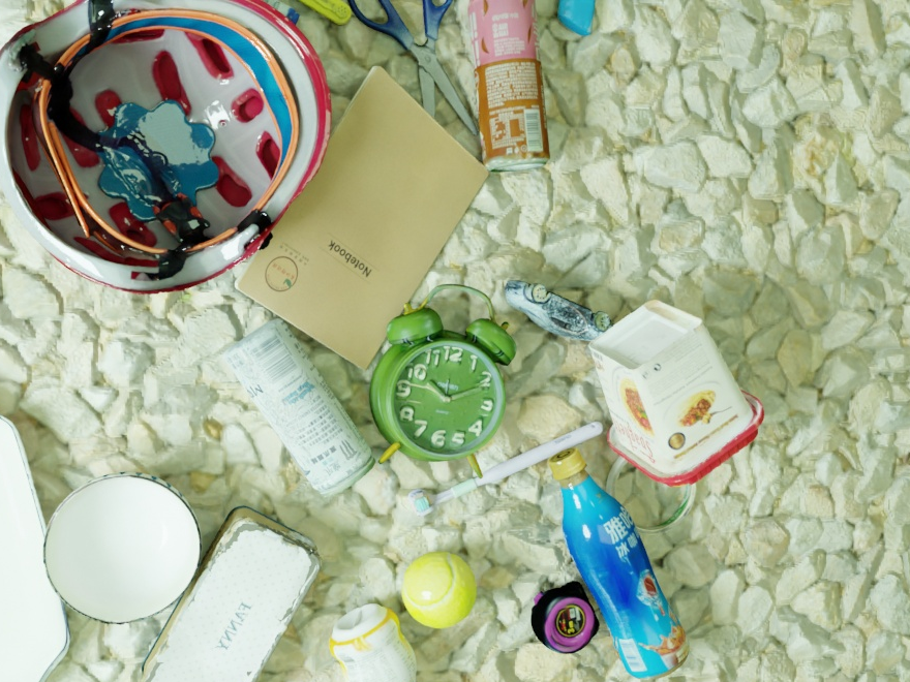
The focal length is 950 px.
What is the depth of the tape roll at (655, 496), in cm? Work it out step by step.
Endpoints: (605, 479), (690, 509)
Physical size ≈ 8.3 cm
Apparent size = √((690 − 605)² + (509 − 479)²) = 90 px
Depth = focal length × physical size ÷ apparent size = 950 × 8.3 ÷ 90 = 87.6 cm
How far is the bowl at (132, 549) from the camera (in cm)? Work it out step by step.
Endpoints: (44, 549), (201, 549)
Physical size ≈ 12.5 cm
Apparent size = 201 − 44 = 157 px
Depth = focal length × physical size ÷ apparent size = 950 × 12.5 ÷ 157 = 75.6 cm
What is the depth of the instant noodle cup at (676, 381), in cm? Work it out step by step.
Endpoints: (614, 324), (716, 467)
Physical size ≈ 15.1 cm
Apparent size = √((716 − 614)² + (467 − 324)²) = 176 px
Depth = focal length × physical size ÷ apparent size = 950 × 15.1 ÷ 176 = 81.5 cm
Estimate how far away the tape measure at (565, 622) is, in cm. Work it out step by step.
Endpoints: (551, 588), (575, 652)
Physical size ≈ 6.2 cm
Apparent size = √((575 − 551)² + (652 − 588)²) = 68 px
Depth = focal length × physical size ÷ apparent size = 950 × 6.2 ÷ 68 = 86.6 cm
